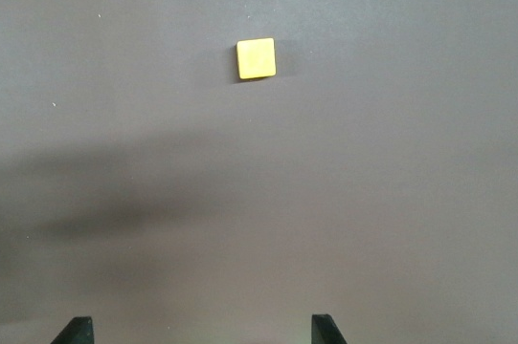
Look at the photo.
1. How wide must the gripper open to fit around the yellow block?
The real-world width of the yellow block is close to 4.9 centimeters.
2. Estimate depth: the yellow block.
The yellow block is at a depth of 51.0 centimeters.
